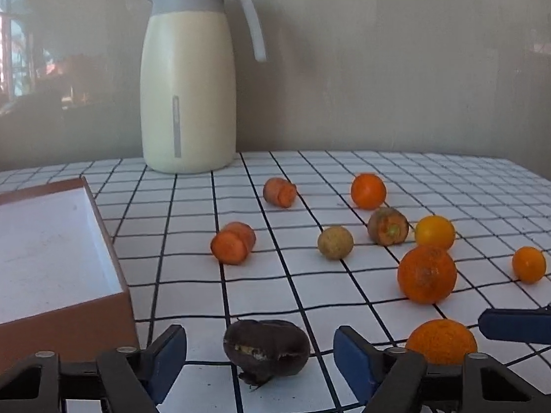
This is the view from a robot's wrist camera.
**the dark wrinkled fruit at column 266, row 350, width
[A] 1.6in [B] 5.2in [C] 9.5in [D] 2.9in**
A

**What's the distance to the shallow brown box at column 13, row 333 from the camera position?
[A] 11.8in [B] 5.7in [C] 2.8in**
B

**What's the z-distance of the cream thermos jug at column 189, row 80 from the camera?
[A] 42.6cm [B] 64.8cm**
A

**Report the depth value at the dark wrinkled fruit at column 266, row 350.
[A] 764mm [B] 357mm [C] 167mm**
C

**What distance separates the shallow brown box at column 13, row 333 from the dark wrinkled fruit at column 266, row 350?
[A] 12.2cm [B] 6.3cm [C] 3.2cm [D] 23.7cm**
A

